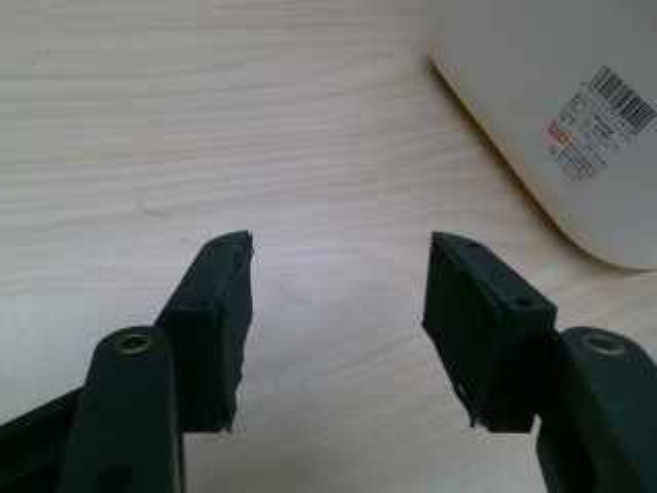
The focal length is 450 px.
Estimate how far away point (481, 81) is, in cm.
19.8
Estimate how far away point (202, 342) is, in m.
0.07
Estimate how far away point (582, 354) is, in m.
0.07
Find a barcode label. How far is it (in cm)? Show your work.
Pixel: (606, 85)
Endpoints: (596, 74), (645, 124)
Span in pixels = √((645 - 596)² + (124 - 74)²) = 70 px
Actual span ≈ 2.3 cm
Depth = focal length · actual span / span in pixels = 450 · 2.3 / 70 = 14.8 cm
